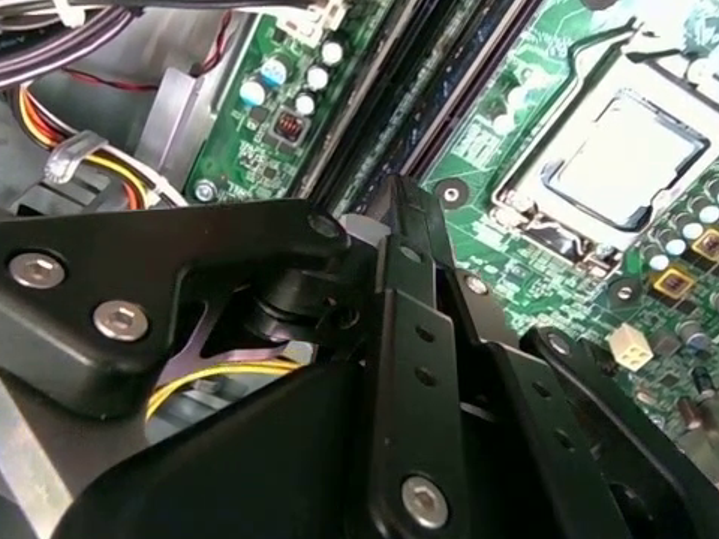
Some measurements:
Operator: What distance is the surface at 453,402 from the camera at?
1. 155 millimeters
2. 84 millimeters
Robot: 2
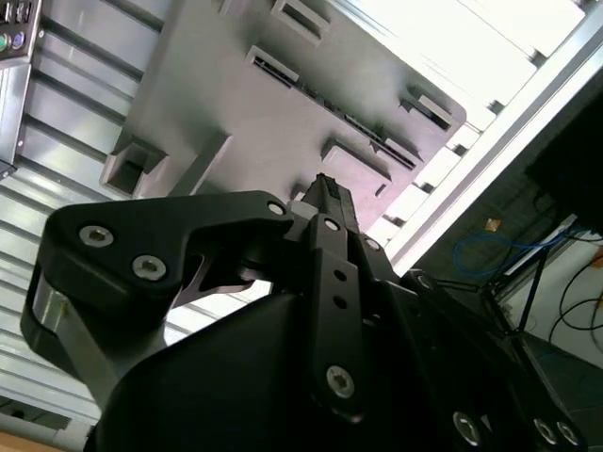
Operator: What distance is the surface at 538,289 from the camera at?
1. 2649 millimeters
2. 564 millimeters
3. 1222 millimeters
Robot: 3
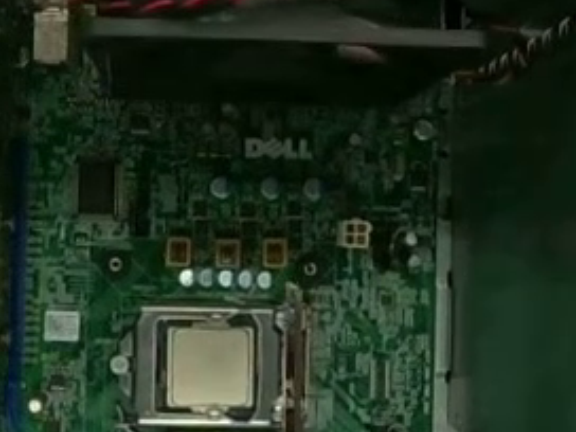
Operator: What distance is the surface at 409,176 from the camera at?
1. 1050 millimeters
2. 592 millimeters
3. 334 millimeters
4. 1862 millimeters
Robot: 3
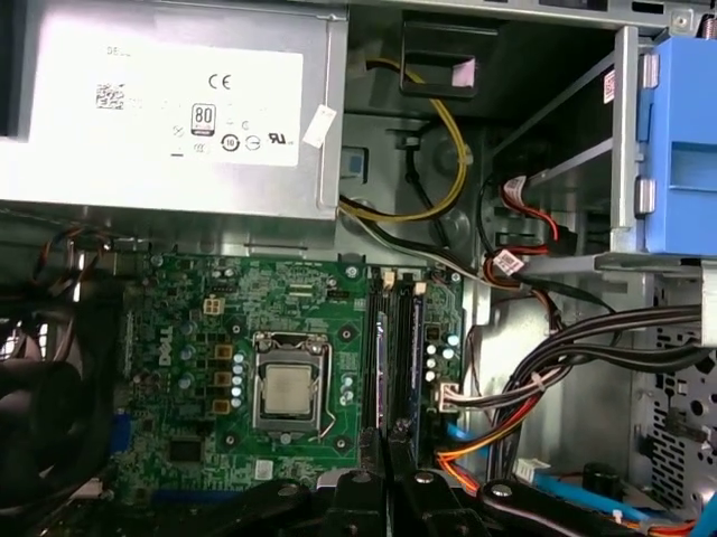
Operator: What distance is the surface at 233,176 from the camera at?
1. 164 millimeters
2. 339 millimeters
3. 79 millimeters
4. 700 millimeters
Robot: 1
